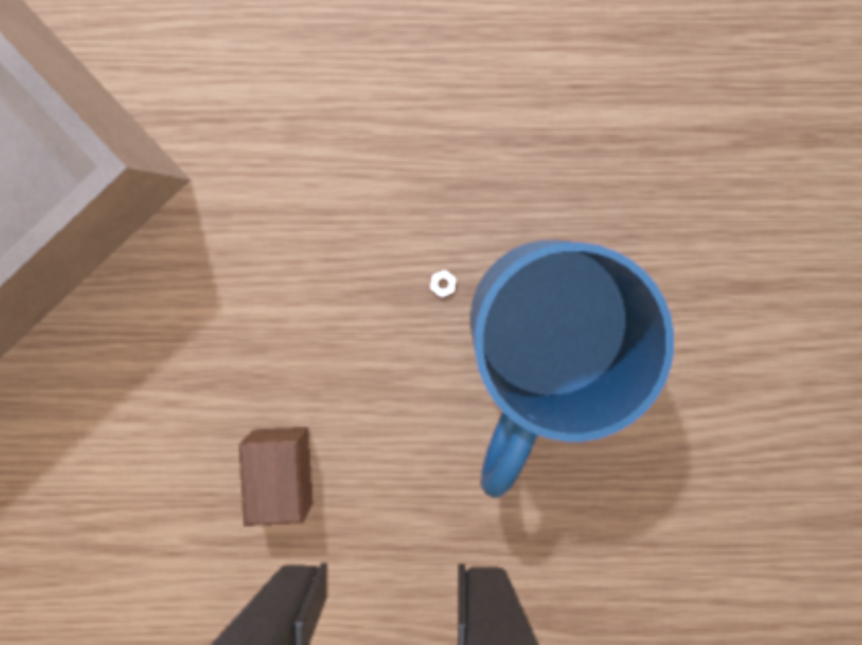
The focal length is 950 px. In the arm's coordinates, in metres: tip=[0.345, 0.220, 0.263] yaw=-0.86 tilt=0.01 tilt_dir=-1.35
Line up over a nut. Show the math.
Nut: at (438, 276)
Where the gripper would land: (431, 344)
Gap right in the image: about 0.003 m
Gap up in the image: about 0.031 m
Image right, in the arm's axes = (cos(yaw), sin(yaw)) = (cos(-0.86), sin(-0.86)) = (0.652, -0.758)
Image up, in the arm's axes = (-sin(yaw), cos(yaw)) = (0.758, 0.652)
Move = gap right * image right + gap up * image up = 0.003 * (0.652, -0.758) + 0.031 * (0.758, 0.652) = (0.025, 0.018) m
Goal = tip + move = (0.345, 0.220) + (0.025, 0.018) = (0.370, 0.238) m
Length of the move = sqrt(0.025^2 + 0.018^2) = 0.031 m
Already lined up (within 0.02 m)? 0.031 >= 0.02, so no
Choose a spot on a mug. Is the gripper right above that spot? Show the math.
Mug: at (566, 348)
Where the gripper would land: (431, 344)
Gap right in the image: about 0.062 m
Gap up in the image: about 0.000 m
Image right, in the arm's axes = (cos(yaw), sin(yaw)) = (cos(-0.86), sin(-0.86)) = (0.652, -0.758)
Image up, in the arm's axes = (-sin(yaw), cos(yaw)) = (0.758, 0.652)
Move = gap right * image right + gap up * image up = 0.062 * (0.652, -0.758) + 0.000 * (0.758, 0.652) = (0.040, -0.047) m
Goal = tip + move = (0.345, 0.220) + (0.040, -0.047) = (0.385, 0.173) m
Length of the move = sqrt(0.040^2 + (-0.047)^2) = 0.062 m
Lined up (within 0.02 m)? 0.062 >= 0.02, so no
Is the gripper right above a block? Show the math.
Block: at (276, 476)
Where the gripper would land: (431, 344)
Gap right in the image: about -0.065 m
Gap up in the image: about -0.054 m
Image right, in the arm's axes = (cos(yaw), sin(yaw)) = (cos(-0.86), sin(-0.86)) = (0.652, -0.758)
Image up, in the arm's axes = (-sin(yaw), cos(yaw)) = (0.758, 0.652)
Move = gap right * image right + gap up * image up = -0.065 * (0.652, -0.758) + (-0.054) * (0.758, 0.652) = (-0.083, 0.014) m
Goal = tip + move = (0.345, 0.220) + (-0.083, 0.014) = (0.262, 0.234) m
Length of the move = sqrt((-0.083)^2 + 0.014^2) = 0.084 m
Lined up (within 0.02 m)? 0.084 >= 0.02, so no
